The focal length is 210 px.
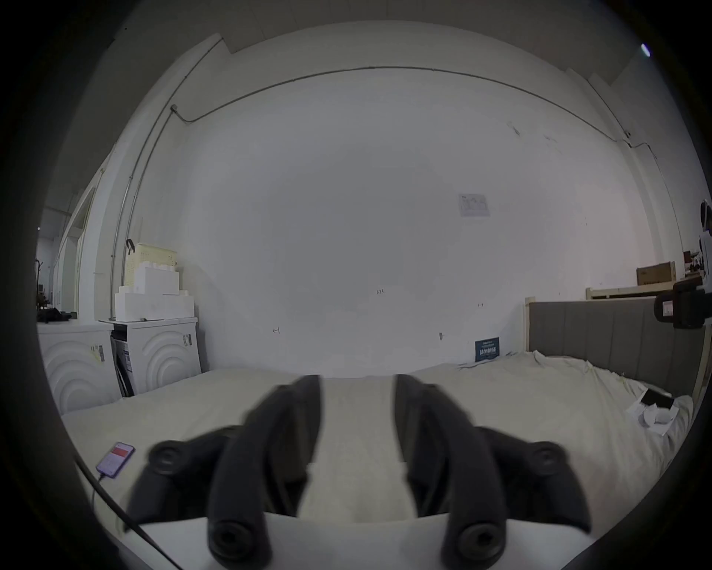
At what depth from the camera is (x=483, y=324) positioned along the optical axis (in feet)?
3.681

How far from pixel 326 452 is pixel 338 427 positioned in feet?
0.427

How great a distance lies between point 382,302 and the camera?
1183 millimetres

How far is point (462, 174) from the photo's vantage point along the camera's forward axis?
47.03 inches

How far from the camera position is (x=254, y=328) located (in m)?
1.236

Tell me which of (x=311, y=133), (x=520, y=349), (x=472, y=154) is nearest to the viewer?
(x=520, y=349)

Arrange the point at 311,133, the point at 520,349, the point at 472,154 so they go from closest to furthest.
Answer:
the point at 520,349, the point at 472,154, the point at 311,133

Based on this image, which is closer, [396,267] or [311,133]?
[396,267]

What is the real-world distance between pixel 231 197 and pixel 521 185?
2.210m

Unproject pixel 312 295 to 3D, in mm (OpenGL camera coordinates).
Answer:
(-258, -55, -1218)

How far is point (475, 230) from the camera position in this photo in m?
1.166

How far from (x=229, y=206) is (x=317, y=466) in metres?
1.637

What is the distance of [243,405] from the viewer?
67.5 centimetres

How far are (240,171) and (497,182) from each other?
1.937 metres

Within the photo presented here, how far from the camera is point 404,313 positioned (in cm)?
116.8

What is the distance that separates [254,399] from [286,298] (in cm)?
63.8

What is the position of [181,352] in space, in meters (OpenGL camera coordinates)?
(-1.091, -0.417, -0.969)

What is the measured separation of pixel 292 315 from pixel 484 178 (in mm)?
1593

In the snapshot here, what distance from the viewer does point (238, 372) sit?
1.088 meters

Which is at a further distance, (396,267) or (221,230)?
(221,230)

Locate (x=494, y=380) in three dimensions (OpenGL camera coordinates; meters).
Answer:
(0.607, -0.418, -0.734)

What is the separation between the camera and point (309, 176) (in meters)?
1.274

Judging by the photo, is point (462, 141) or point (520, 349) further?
point (462, 141)
